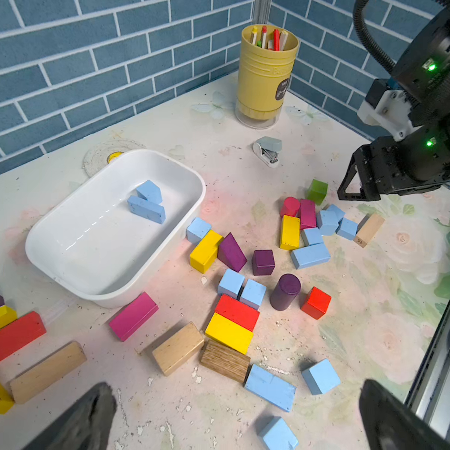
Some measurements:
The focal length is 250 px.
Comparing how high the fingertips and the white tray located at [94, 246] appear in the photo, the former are lower.
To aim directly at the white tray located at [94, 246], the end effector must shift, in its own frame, down.
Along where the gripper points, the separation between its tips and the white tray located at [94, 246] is 28.8cm.
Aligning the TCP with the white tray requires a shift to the left.
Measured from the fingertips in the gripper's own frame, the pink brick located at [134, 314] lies 13.4cm to the left, 14.7cm down and 19.7cm forward.
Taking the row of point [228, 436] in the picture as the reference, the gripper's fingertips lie above it.
